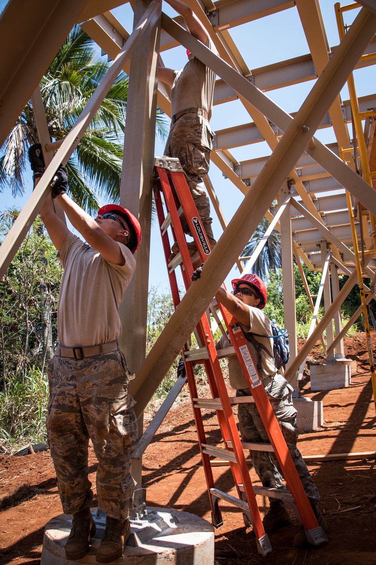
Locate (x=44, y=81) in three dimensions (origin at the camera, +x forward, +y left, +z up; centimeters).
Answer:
(1166, 408, 571)

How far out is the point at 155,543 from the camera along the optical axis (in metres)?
2.24

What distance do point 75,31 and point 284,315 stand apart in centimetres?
1089

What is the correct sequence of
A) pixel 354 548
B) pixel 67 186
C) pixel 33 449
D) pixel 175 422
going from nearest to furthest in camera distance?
1. pixel 67 186
2. pixel 354 548
3. pixel 33 449
4. pixel 175 422

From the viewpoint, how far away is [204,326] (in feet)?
9.82

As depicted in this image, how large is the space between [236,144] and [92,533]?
5798 millimetres

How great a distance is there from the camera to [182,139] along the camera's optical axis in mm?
3275

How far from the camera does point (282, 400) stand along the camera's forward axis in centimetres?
348

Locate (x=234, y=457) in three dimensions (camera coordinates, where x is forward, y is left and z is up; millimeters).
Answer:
(2846, -324, -1210)

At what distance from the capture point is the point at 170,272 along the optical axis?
3.30 meters

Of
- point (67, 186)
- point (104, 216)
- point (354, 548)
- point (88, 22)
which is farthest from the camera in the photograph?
point (88, 22)

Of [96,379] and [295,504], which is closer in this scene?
[96,379]

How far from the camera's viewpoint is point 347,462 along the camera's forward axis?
16.4 feet

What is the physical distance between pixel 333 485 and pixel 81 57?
44.0 feet

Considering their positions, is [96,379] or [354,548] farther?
[354,548]

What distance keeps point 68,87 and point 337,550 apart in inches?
491

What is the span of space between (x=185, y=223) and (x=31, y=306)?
755 centimetres

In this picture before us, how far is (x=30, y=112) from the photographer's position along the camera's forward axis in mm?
11508

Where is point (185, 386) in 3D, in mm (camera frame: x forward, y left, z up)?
(10422, 62, -2638)

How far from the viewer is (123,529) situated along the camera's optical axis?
2117mm

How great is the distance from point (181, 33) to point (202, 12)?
1.73 metres

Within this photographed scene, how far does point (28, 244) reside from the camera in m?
8.95

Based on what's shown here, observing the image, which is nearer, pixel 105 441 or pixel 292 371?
pixel 105 441
